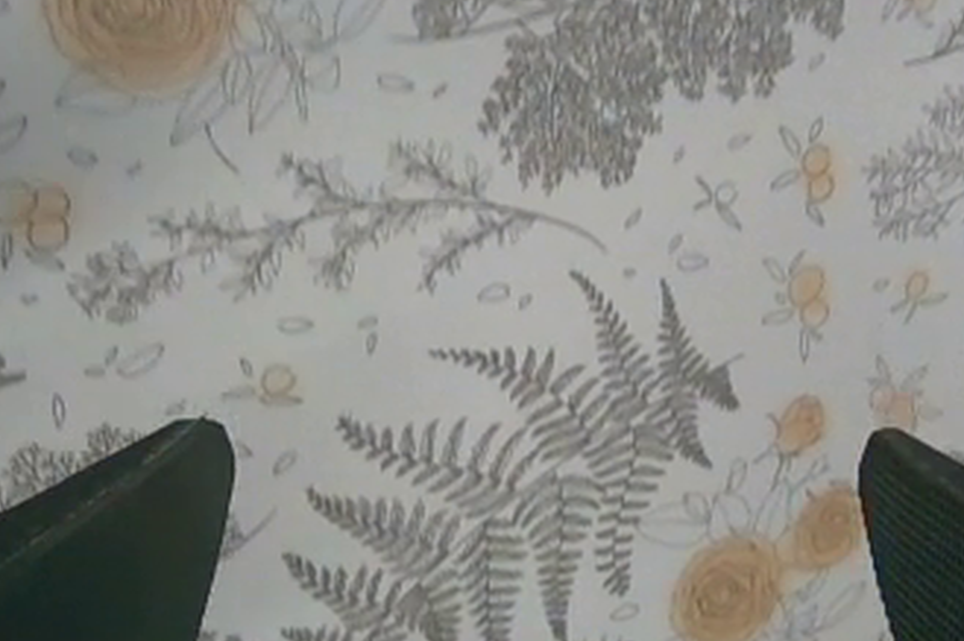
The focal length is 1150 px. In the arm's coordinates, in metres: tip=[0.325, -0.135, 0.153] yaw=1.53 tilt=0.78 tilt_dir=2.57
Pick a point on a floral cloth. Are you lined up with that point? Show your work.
Floral cloth: pixel (558, 62)
Going straight down, the gripper lands at: (277, 264)
Offset right in the picture: about 0.073 m
Offset up in the picture: about 0.046 m
Picture right, in the arm's axes = (cos(yaw), sin(yaw)) = (cos(1.53), sin(1.53)) = (0.041, 0.999)
Picture up, in the arm's axes = (-sin(yaw), cos(yaw)) = (-0.999, 0.041)
Move = offset right * picture right + offset up * picture up = 0.073 * (0.041, 0.999) + 0.046 * (-0.999, 0.041) = (-0.043, 0.075) m
Goal = tip + move = (0.325, -0.135) + (-0.043, 0.075) = (0.282, -0.060) m
Distance to move = sqrt((-0.043)^2 + 0.075^2) = 0.086 m
Lined up (within 0.02 m)? 0.086 >= 0.02, so no
